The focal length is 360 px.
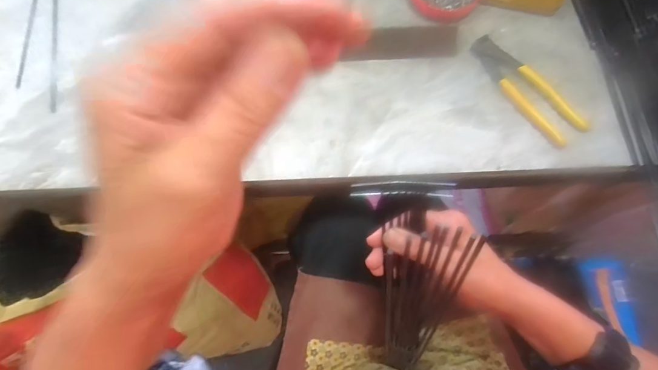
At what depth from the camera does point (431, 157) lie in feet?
1.298

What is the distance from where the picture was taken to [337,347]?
1.618 ft

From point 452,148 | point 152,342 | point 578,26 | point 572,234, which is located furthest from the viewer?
point 572,234

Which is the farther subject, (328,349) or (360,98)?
(328,349)

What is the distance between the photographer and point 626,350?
301 millimetres

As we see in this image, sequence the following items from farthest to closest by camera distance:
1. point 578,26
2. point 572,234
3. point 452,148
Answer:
point 572,234
point 578,26
point 452,148

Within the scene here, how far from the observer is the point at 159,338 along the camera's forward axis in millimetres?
214

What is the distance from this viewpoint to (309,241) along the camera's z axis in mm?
564

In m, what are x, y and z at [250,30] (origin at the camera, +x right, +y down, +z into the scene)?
(-0.027, -0.054, 0.123)

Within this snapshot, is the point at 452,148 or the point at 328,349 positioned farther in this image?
the point at 328,349

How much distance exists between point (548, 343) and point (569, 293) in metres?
1.005

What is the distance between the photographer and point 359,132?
1.368ft

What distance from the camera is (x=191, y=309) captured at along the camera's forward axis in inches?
29.64

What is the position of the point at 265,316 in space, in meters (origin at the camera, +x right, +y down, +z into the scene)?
(-0.166, 0.348, 0.983)

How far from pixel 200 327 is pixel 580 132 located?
785 millimetres

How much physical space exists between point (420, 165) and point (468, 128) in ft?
0.248

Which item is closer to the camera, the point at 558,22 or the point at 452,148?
the point at 452,148

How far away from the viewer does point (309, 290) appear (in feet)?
1.705

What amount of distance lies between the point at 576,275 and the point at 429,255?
3.289 feet

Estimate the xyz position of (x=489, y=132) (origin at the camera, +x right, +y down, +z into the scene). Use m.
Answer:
(0.187, -0.061, 0.407)

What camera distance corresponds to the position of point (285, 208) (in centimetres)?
103.6

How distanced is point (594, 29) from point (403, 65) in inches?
10.32

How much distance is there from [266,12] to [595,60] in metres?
0.492
